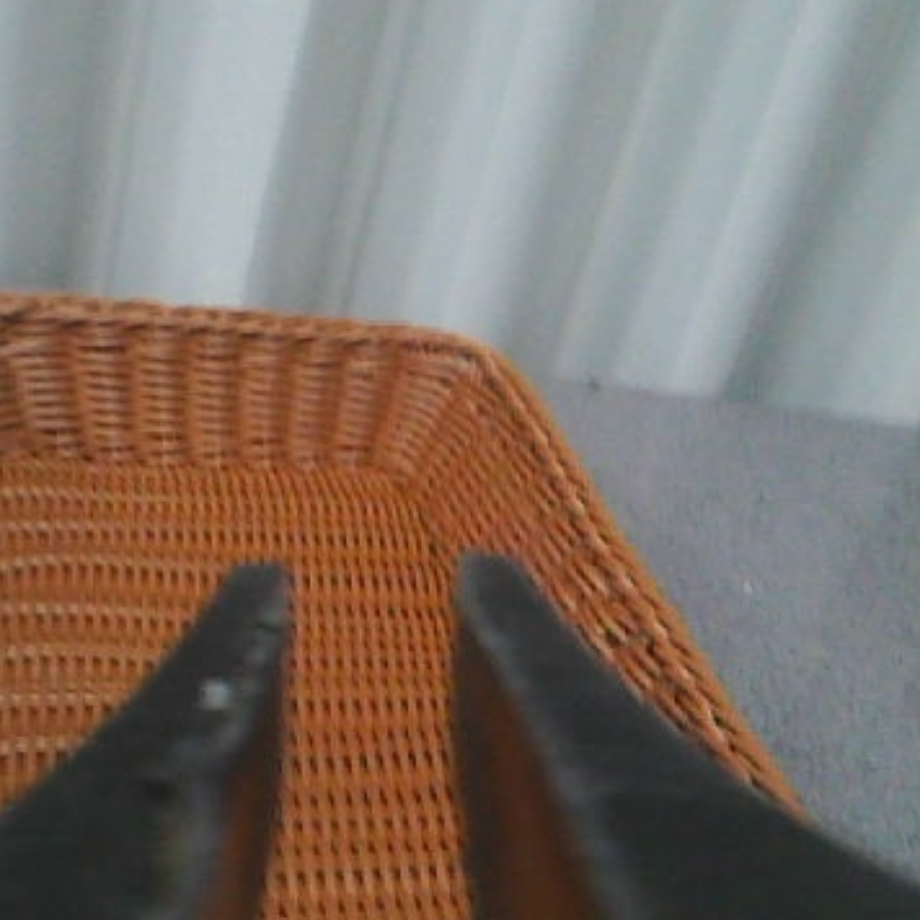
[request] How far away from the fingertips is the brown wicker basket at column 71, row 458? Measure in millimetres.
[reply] 385
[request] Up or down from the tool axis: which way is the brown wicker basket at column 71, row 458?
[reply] down
